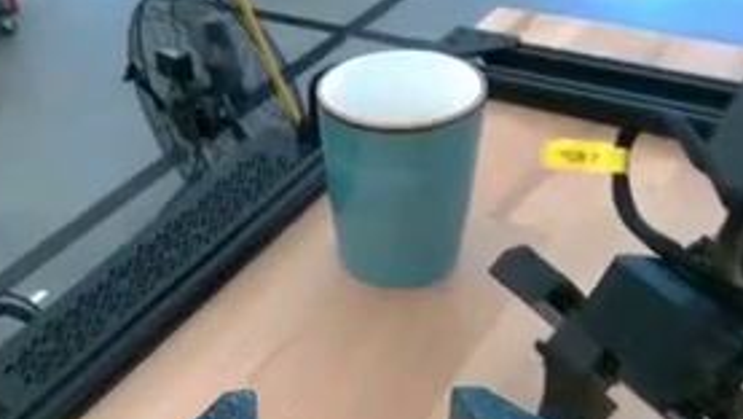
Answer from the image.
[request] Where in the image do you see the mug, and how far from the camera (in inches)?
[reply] (x=401, y=167), 18.2in
